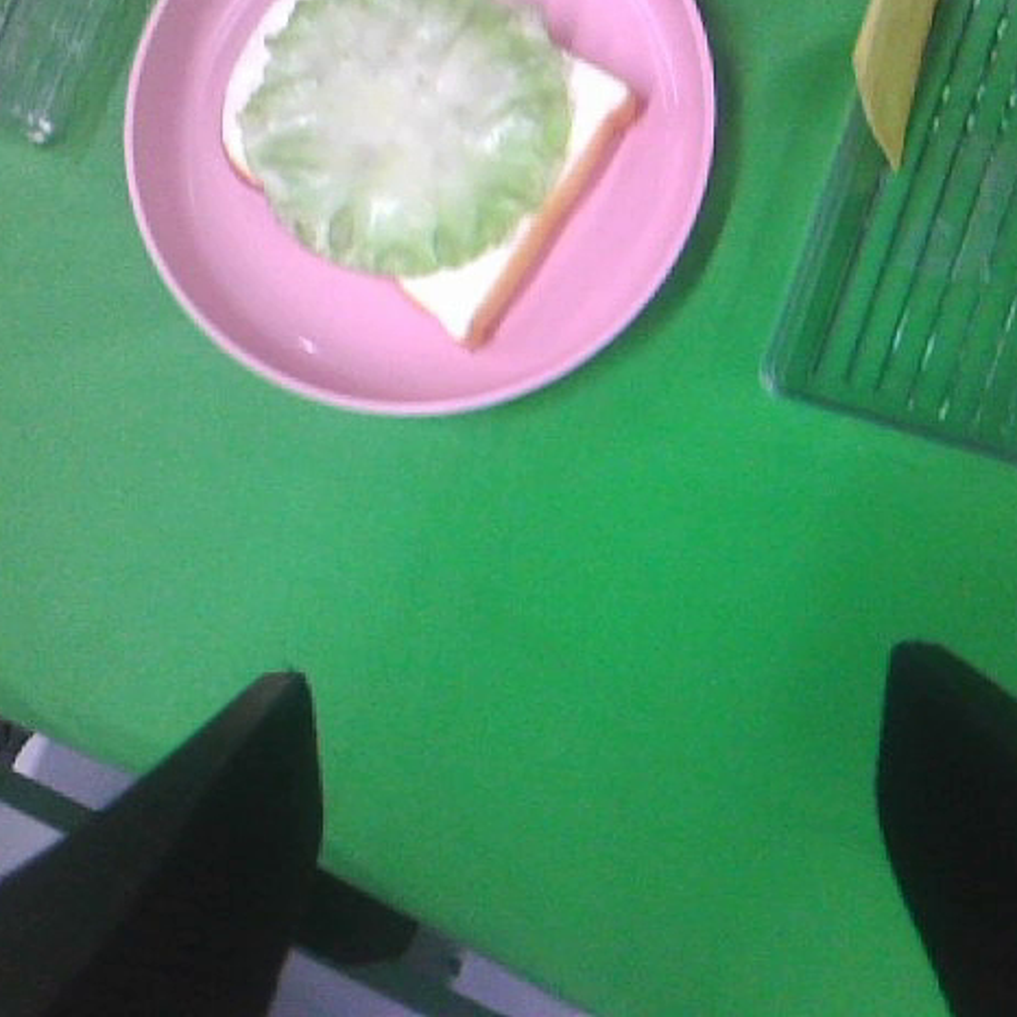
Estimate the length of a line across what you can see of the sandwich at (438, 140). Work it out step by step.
True span ~ 13.2 cm
Edges: (261, 23), (561, 221)
Span in the image = sqrt((561 - 261)**2 + (221 - 23)**2) = 359 px
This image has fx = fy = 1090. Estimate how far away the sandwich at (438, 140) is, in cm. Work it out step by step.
Depth = focal length * true span / span in the image = 1090 * 13.2 / 359 = 40.1 cm
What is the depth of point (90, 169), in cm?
42.2
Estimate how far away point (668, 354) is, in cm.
38.5
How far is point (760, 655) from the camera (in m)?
0.37
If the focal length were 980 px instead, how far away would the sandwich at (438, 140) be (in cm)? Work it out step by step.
Depth = focal length * true span / span in the image = 980 * 13.2 / 359 = 36.0 cm
